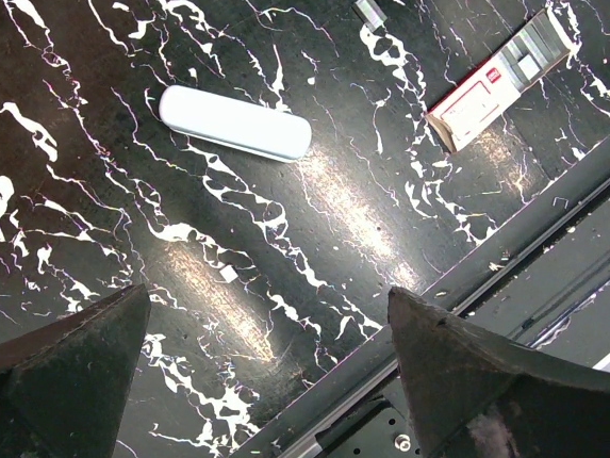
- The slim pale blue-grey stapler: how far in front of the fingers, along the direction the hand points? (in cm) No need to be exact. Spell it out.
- Fifteen centimetres.
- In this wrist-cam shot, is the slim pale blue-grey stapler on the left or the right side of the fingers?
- Left.
